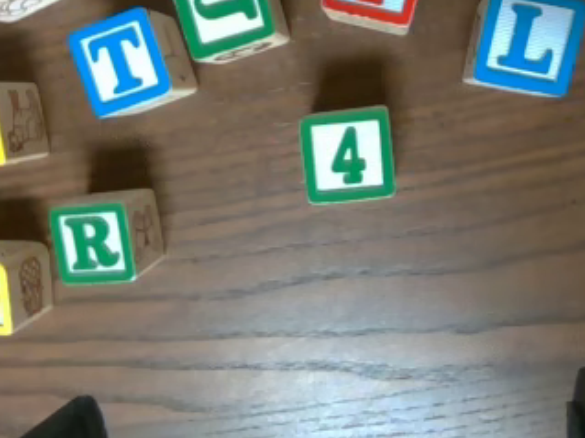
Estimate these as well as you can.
**Question:** How much distance lies between the blue-lettered block @ (x=529, y=28) and the green block @ (x=349, y=164), point to point, in cm? Roughly is fine. Just the number.
**Answer:** 7

**Question:** Looking at this photo, what's the depth of the green block @ (x=349, y=164), in cm? Roughly is fine. Just the number.
**Answer:** 20

**Question:** I'm curious how wide the green block @ (x=349, y=164) is. I need it in cm. Roughly is fine. Just the number.
**Answer:** 3

